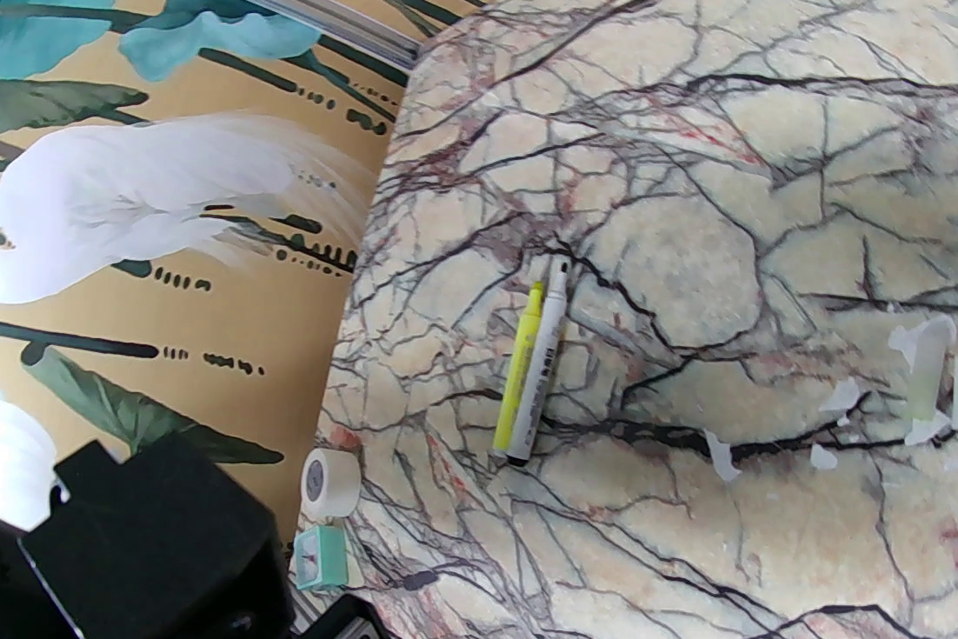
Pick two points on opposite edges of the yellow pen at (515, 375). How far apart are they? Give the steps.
Actual span ≈ 12.0 cm
Edge pixels: (497, 451), (539, 281)
Span in pixels = √((539 - 497)² + (451 - 281)²) = 175 px
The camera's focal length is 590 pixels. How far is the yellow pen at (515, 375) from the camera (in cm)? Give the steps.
Depth = focal length × actual span / span in pixels = 590 × 12.0 / 175 = 40.5 cm
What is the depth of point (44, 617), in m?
0.128
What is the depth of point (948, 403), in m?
0.180
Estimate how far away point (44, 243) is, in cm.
53.2
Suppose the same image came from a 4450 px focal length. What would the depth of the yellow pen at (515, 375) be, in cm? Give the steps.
Depth = focal length × actual span / span in pixels = 4450 × 12.0 / 175 = 305.1 cm
